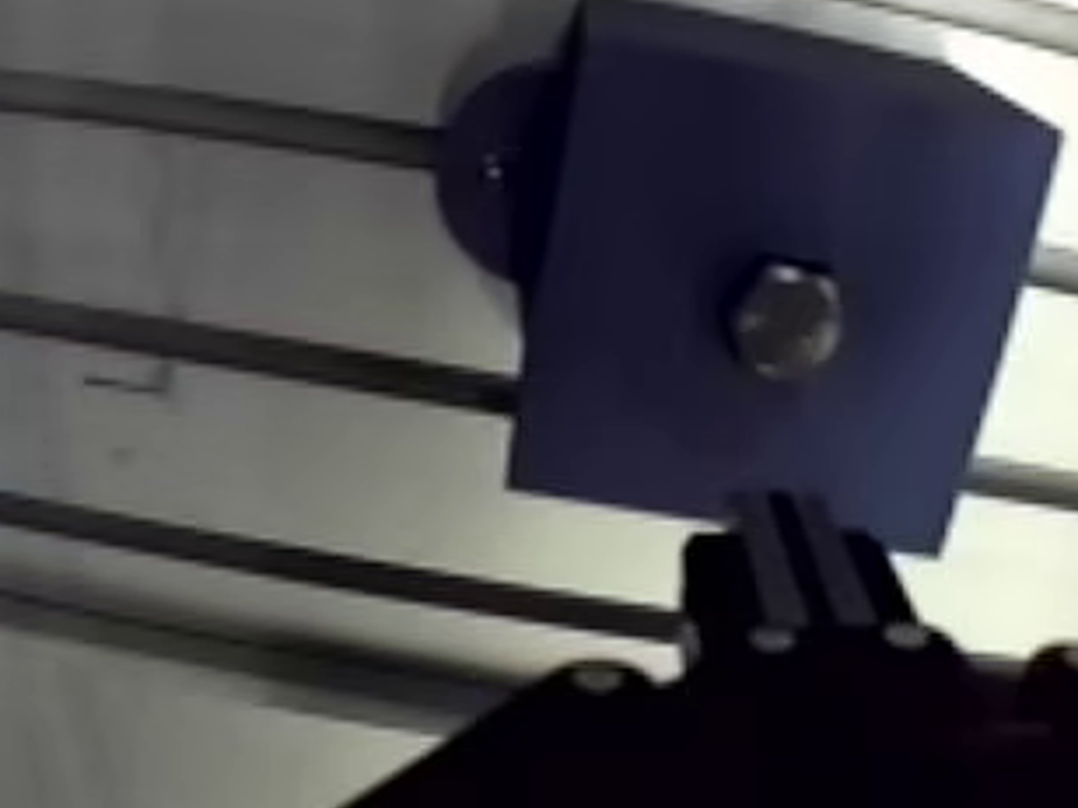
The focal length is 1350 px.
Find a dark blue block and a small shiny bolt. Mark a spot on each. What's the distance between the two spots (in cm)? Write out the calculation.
Dark blue block: at (764, 145), depth ≈ 19.3 cm
Small shiny bolt: at (789, 309), depth ≈ 20.0 cm
Gap across the image ≈ 2.4 cm
Depth gap = 20.0 - 19.3 = 0.7 cm
Total distance = √(gap across the image² + depth gap²) = √(2.4² + 0.7²) = 2.5 cm
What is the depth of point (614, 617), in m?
0.312
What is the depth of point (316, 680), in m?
0.311
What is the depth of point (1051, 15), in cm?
25.6
